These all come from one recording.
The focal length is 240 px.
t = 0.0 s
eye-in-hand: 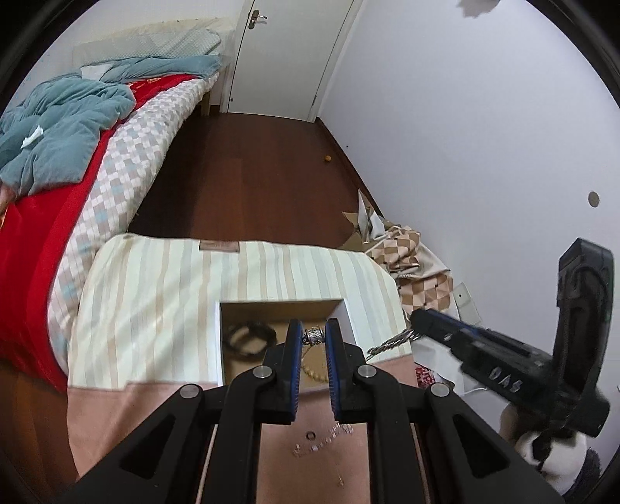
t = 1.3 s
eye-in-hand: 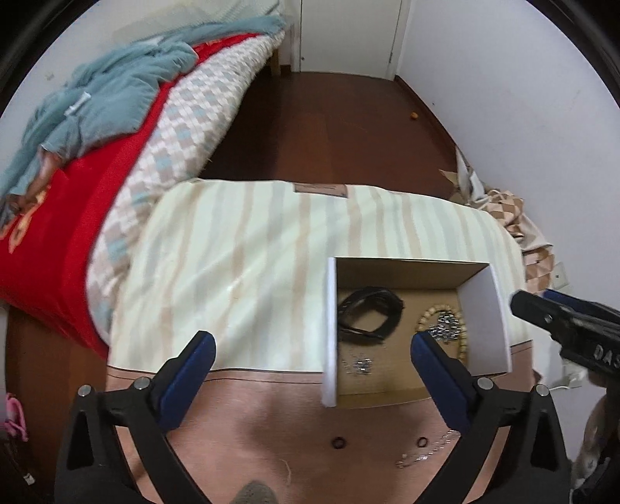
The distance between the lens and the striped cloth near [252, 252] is 263 mm.
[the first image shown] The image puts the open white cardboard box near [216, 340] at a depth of 244 mm.
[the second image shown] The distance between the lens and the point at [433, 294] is 253 mm.
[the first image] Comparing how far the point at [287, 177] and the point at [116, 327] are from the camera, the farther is the point at [287, 177].
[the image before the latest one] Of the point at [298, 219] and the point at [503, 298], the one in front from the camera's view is the point at [503, 298].
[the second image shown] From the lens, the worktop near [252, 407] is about 195 mm away.
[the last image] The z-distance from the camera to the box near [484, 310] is 201 mm.
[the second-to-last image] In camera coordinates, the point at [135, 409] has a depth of 196 mm.
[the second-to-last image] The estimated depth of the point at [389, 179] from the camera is 1189 mm.
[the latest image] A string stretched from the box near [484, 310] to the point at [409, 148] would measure 1164 mm.
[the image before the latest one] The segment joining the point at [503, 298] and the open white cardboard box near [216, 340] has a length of 847 mm.
